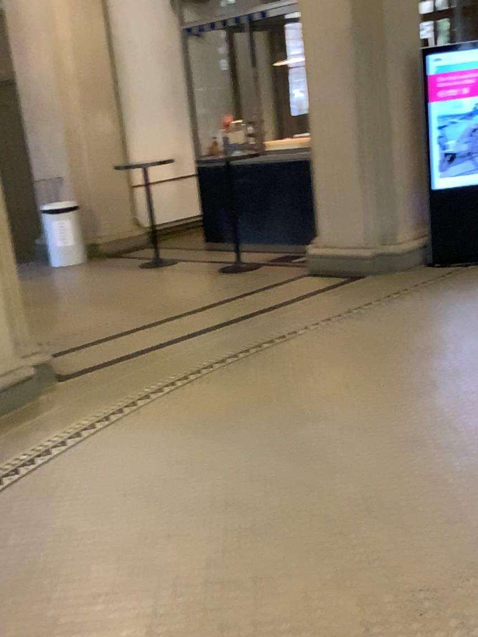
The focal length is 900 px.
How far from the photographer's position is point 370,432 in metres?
4.20

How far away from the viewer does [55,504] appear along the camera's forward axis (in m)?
3.81

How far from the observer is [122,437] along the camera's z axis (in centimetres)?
451

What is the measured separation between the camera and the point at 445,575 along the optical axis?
2.90 m

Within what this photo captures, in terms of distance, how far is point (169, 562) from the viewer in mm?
3189

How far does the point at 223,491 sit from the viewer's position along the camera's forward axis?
3.75m

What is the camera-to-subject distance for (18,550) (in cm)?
341

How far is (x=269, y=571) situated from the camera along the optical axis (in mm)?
3056
